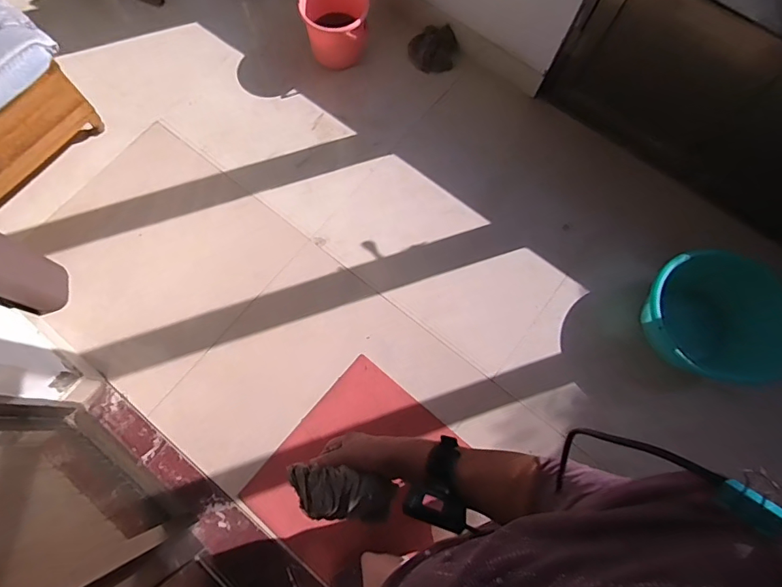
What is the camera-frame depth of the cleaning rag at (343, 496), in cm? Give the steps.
Edges: (289, 482), (397, 488)
Real size parallel to the image plane ~ 14.4 cm
Size in pixels = sqrt((397 - 289)**2 + (488 - 482)**2) = 108 px
Focal length ~ 440 px
Distance from the camera = focal length * real size / size in pixels = 440 * 14.4 / 108 = 58.7 cm
